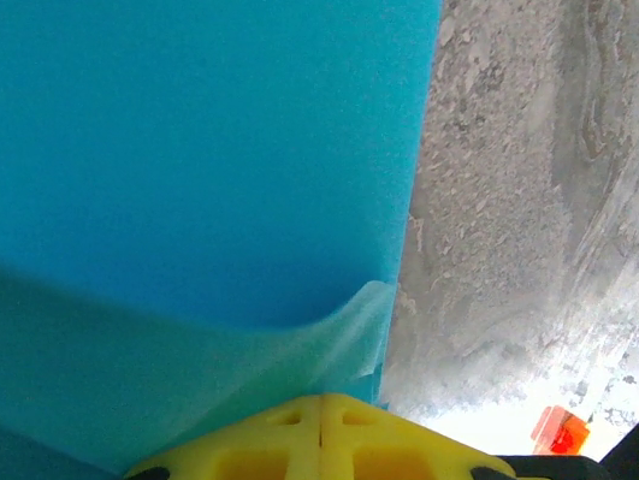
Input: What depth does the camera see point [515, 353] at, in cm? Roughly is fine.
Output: 19
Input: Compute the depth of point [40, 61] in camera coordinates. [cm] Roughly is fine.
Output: 4
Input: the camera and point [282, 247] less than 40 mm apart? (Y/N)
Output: N
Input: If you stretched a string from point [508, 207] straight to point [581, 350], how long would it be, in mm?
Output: 239
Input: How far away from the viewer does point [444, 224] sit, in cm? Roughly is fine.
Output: 10
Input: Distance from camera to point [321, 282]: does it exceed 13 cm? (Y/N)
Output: N
